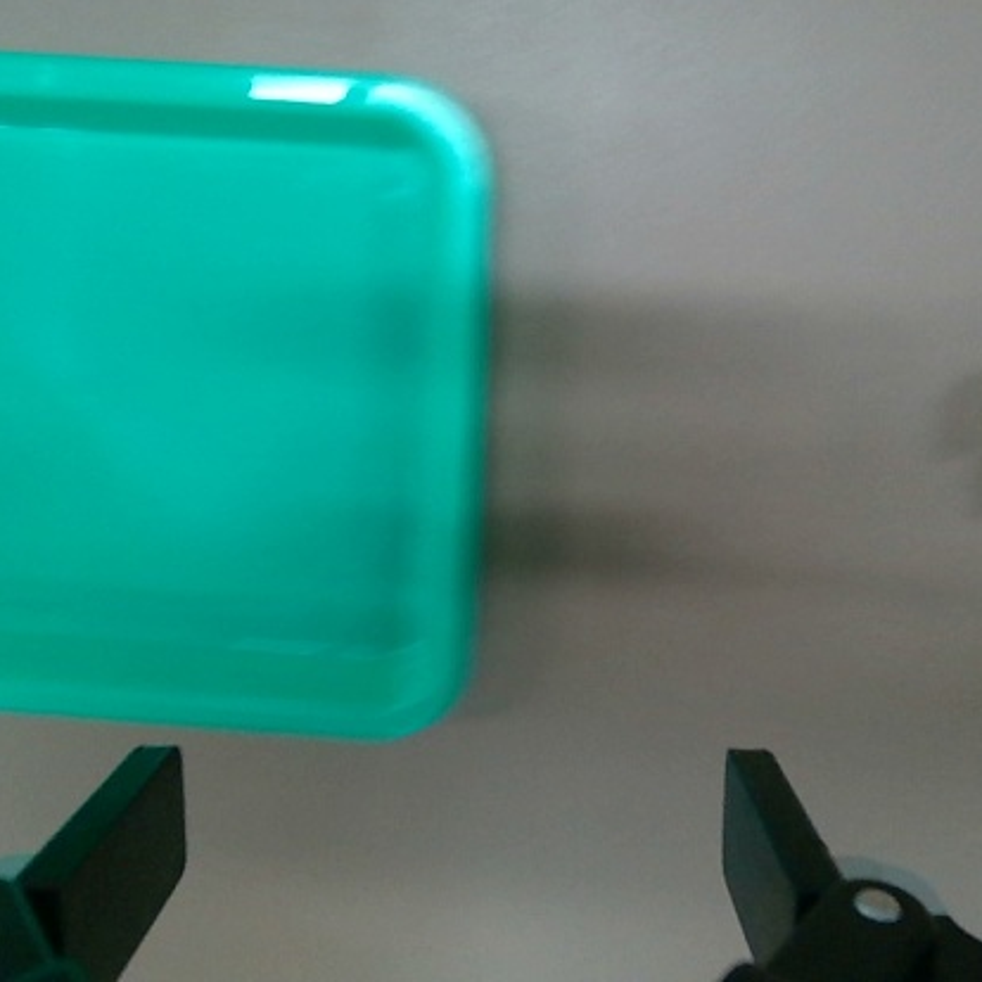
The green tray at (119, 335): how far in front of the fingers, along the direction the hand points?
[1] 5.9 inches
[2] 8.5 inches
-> [2] 8.5 inches
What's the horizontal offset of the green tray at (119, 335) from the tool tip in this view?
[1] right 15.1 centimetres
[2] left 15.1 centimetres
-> [2] left 15.1 centimetres
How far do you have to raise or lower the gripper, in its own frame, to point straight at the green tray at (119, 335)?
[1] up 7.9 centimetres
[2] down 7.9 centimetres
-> [1] up 7.9 centimetres
